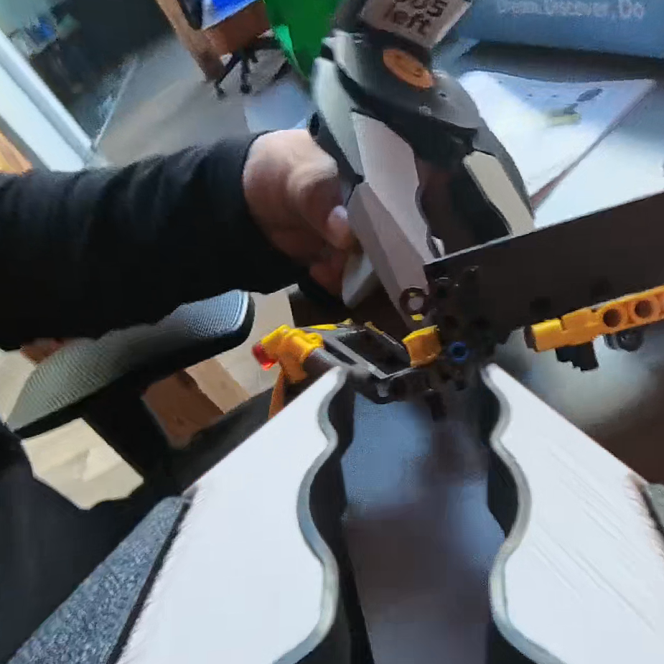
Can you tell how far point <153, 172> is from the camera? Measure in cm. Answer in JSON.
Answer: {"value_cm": 36.2}
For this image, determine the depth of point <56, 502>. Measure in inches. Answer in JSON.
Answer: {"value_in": 13.1}
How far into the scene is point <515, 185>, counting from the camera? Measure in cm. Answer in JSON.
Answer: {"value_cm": 26.9}
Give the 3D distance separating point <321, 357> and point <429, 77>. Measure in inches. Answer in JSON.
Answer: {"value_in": 7.2}
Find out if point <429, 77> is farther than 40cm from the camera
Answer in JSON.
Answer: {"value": false}
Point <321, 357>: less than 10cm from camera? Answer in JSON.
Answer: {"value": false}
